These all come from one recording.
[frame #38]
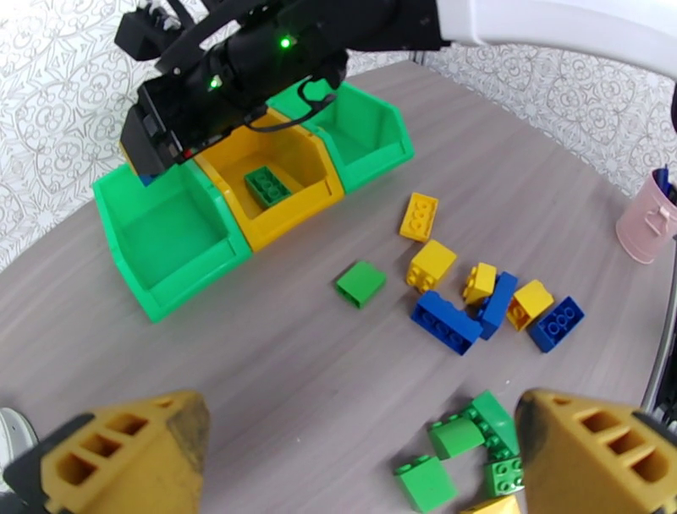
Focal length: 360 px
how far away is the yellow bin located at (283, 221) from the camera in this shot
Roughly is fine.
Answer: 35 cm
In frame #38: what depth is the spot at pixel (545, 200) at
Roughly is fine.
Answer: 45 cm
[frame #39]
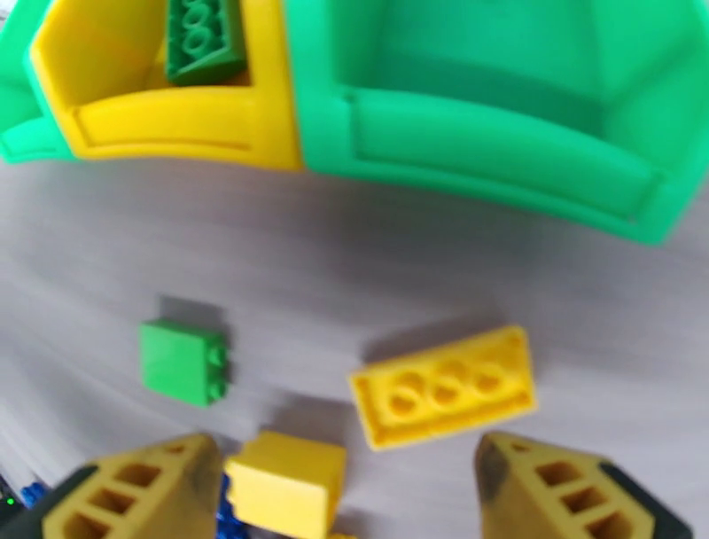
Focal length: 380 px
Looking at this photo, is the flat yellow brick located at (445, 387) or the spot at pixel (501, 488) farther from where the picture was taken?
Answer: the flat yellow brick located at (445, 387)
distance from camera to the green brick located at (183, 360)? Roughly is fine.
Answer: 14 cm
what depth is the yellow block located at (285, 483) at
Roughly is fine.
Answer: 12 cm
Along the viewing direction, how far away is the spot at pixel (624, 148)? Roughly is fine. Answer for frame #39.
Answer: 10 cm
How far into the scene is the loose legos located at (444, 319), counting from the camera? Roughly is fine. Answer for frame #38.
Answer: 30 cm
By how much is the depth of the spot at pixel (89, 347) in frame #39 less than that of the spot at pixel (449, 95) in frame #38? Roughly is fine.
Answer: 45 cm
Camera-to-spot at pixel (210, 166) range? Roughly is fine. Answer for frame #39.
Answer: 15 cm
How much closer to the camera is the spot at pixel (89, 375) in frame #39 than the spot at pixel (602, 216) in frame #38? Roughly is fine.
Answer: 27 cm
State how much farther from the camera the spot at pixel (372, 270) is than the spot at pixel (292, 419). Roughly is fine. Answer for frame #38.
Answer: 8 cm
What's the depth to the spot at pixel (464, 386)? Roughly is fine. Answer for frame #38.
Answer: 29 cm
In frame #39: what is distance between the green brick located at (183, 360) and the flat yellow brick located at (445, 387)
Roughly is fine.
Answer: 11 cm
